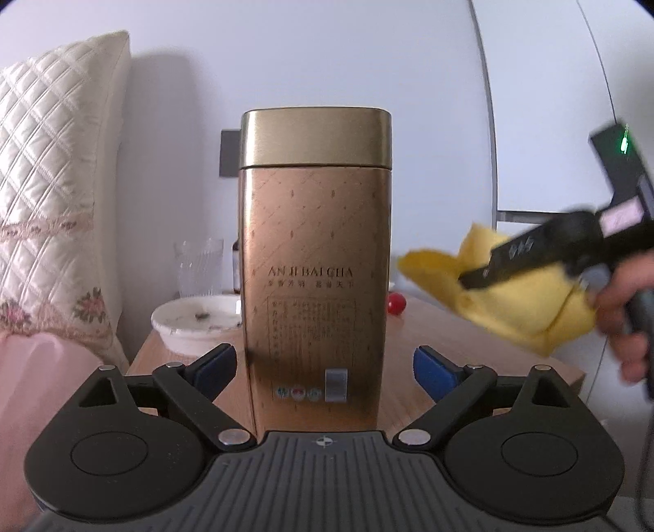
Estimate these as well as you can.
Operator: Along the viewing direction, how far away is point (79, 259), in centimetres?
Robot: 49
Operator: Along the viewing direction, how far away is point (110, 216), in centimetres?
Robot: 54
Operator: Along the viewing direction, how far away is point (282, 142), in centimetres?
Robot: 10
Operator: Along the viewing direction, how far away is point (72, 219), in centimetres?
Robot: 47
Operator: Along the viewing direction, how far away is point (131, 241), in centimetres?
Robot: 65
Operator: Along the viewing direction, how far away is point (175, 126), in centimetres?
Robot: 63
